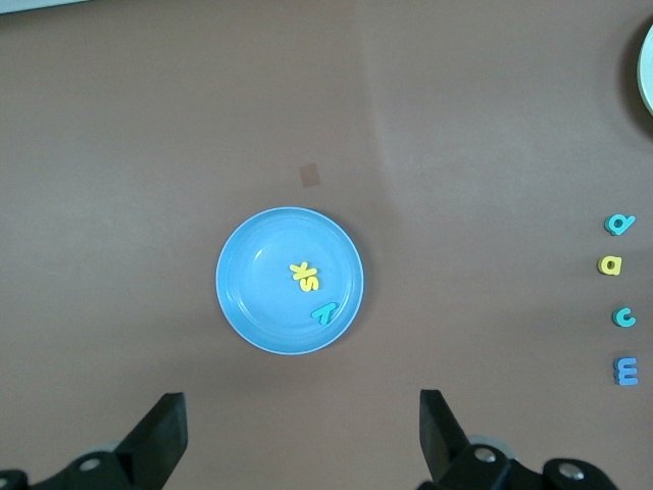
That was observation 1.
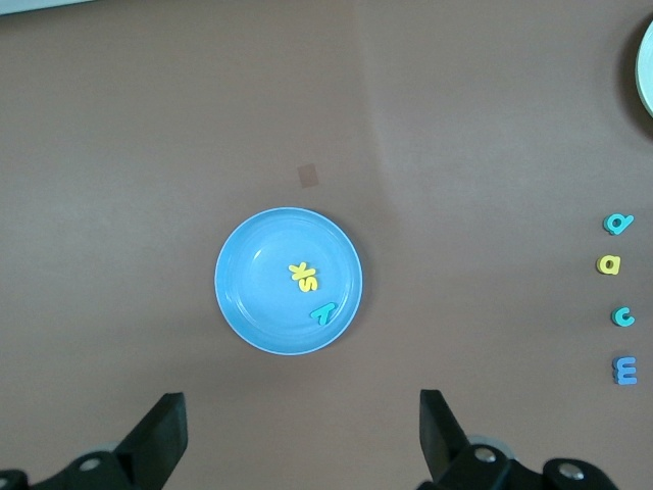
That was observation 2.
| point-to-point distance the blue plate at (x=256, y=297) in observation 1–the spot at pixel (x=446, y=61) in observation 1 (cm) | 40.9 |
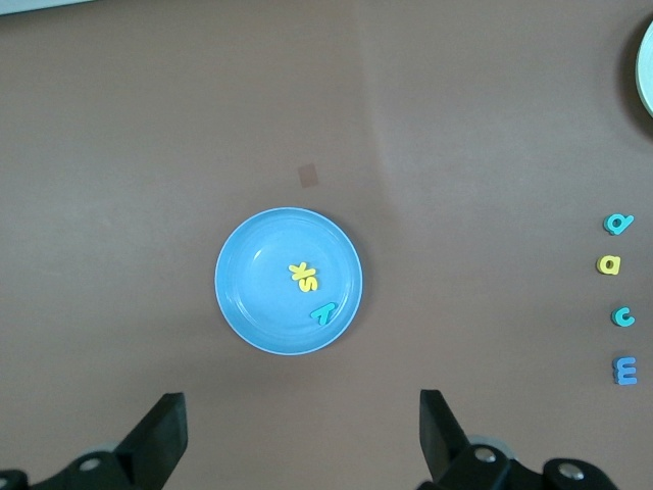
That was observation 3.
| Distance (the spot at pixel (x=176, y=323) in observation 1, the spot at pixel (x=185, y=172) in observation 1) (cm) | 21.7 |
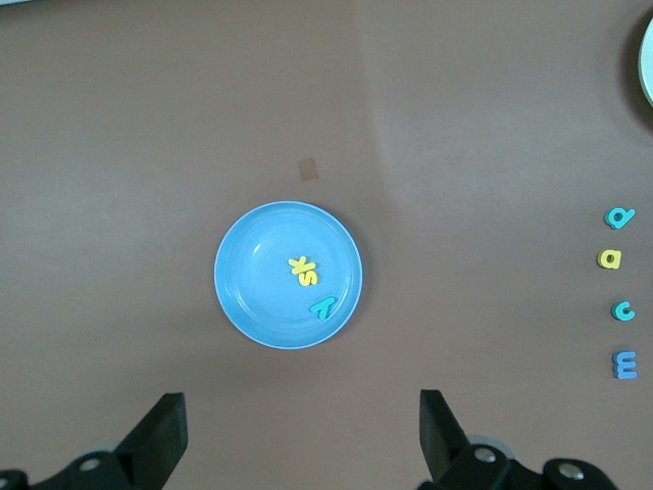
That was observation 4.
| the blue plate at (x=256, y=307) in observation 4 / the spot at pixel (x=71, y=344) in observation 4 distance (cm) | 28.8 |
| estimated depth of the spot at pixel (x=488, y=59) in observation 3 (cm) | 52.0 |
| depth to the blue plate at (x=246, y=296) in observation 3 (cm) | 54.9 |
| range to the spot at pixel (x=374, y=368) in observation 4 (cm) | 54.8 |
